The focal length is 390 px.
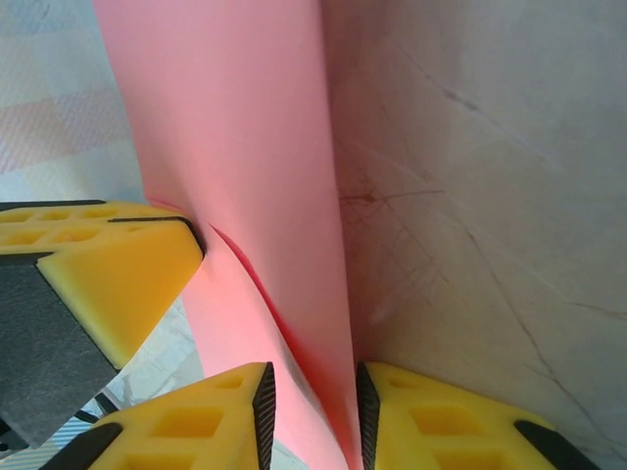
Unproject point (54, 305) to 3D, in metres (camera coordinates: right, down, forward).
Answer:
(-0.060, 0.016, 0.090)

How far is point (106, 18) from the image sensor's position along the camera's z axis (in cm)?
10.1

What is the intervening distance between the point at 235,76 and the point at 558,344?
7.5cm

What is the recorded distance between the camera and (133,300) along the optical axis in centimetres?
10.1

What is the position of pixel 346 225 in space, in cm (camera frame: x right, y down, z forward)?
(0.7, -0.2, 7.7)

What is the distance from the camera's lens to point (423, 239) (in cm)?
6.6

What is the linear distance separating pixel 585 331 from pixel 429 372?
0.107 ft

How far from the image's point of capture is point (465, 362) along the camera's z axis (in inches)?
2.85

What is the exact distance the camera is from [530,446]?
56 mm

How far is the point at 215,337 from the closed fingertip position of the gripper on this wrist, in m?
0.067

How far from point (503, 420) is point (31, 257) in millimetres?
103

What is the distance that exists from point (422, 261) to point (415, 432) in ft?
0.092

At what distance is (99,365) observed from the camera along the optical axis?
9.9 cm

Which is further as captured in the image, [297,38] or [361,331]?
[361,331]

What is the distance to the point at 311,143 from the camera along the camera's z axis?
72mm

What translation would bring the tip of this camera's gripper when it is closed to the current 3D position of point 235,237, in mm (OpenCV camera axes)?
(-21, -35, 11)

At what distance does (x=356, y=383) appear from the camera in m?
0.092

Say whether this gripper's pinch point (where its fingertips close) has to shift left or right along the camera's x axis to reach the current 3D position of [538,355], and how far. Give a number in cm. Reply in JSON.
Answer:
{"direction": "right", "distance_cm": 3.5}

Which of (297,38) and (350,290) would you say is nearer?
(297,38)

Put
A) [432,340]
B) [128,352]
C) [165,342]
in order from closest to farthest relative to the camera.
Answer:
[432,340]
[128,352]
[165,342]

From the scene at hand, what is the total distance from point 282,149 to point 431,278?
0.125ft

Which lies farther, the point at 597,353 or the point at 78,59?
the point at 78,59

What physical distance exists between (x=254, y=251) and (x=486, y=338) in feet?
0.190

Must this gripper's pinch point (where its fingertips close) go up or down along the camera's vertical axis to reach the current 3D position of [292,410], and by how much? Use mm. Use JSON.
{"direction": "down", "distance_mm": 23}

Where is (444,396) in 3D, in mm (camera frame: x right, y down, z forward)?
(25, 30, 71)

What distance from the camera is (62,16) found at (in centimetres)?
11.6

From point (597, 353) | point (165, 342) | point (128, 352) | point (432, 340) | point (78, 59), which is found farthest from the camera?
point (165, 342)
